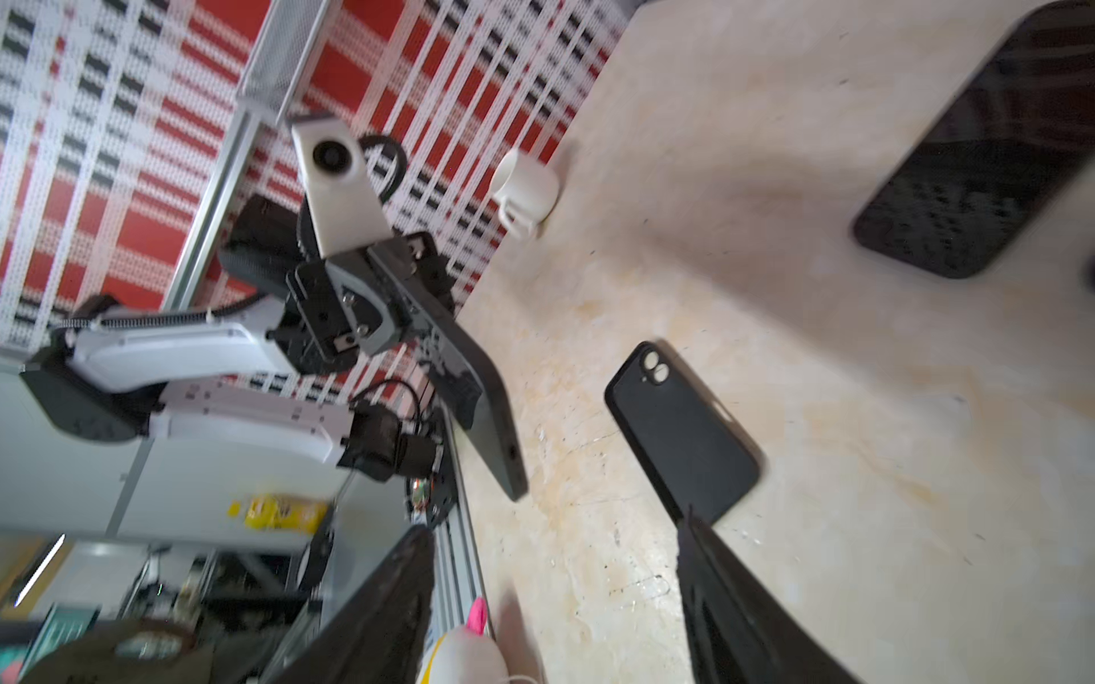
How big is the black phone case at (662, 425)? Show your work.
True size ≈ 15.2 cm
Opposite edges: (618, 371), (729, 508)
Size in pixels = sqrt((729 - 618)^2 + (508 - 371)^2) = 176 px
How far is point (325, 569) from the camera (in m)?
0.832
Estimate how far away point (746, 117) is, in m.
0.383
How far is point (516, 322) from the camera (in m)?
0.588
